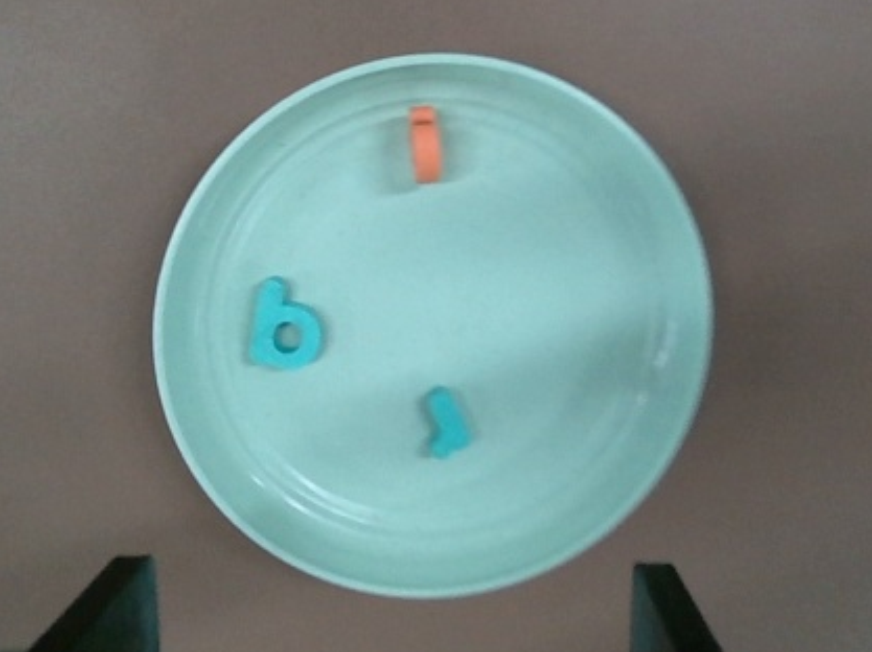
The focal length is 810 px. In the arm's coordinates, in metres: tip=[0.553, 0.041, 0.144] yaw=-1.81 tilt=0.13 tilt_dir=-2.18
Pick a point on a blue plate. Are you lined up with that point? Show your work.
Blue plate: at (429, 385)
Where the gripper would land: (374, 381)
Gap right in the image ≈ 0.021 m
Gap up in the image ≈ -0.003 m
Image right, in the arm's axes = (cos(yaw), sin(yaw)) = (cos(-1.81), sin(-1.81)) = (-0.237, -0.972)
Image up, in the arm's axes = (-sin(yaw), cos(yaw)) = (0.972, -0.237)
Move = gap right * image right + gap up * image up = 0.021 * (-0.237, -0.972) + (-0.003) * (0.972, -0.237) = (-0.008, -0.020) m
Target = tip + move = (0.553, 0.041) + (-0.008, -0.020) = (0.545, 0.021) m
Length of the move = sqrt((-0.008)^2 + (-0.020)^2) = 0.022 m
Lined up (within 0.02 m)? 0.022 >= 0.02, so no
